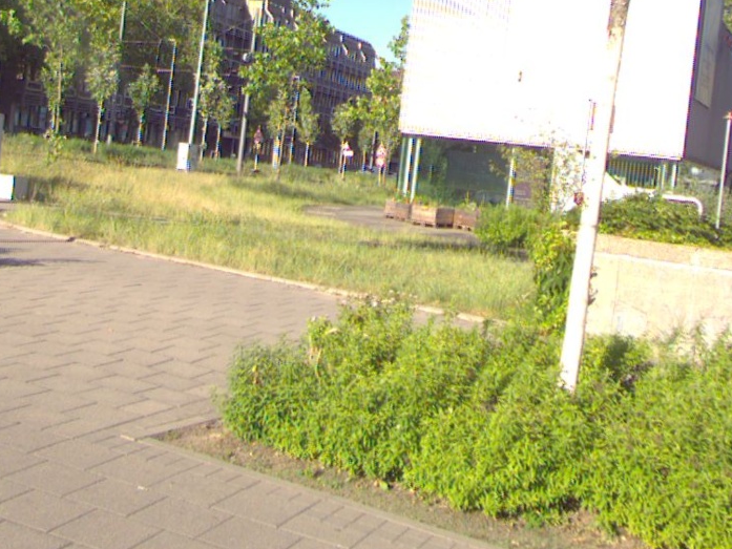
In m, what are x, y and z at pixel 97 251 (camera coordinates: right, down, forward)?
(-2.98, -0.25, 11.29)

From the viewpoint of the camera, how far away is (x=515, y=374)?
6.11m

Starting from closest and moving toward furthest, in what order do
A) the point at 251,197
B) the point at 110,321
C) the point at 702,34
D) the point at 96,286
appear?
the point at 110,321, the point at 96,286, the point at 251,197, the point at 702,34

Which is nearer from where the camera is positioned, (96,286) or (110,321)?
(110,321)

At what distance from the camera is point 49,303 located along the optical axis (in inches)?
306

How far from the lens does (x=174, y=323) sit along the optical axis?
7657 millimetres

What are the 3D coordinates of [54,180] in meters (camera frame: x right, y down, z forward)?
(-6.49, -1.89, 21.09)

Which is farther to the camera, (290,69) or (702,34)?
(290,69)

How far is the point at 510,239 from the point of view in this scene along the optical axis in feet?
78.5

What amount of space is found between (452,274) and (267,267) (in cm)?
269

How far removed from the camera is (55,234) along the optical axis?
39.6ft

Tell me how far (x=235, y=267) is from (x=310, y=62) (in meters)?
26.2

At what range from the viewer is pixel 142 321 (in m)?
7.50

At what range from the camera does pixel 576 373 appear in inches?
212

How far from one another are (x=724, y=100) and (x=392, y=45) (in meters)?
16.2

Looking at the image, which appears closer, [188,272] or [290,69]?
[188,272]

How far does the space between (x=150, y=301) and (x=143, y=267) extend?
196cm

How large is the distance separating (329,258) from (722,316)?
4.64 metres

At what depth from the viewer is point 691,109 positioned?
3207 cm

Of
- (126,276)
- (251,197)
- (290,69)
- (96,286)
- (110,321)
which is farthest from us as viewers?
(290,69)

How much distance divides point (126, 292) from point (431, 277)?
187 inches

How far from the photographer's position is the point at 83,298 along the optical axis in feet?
26.6

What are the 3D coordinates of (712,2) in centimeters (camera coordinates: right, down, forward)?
(1092, -830, 3284)
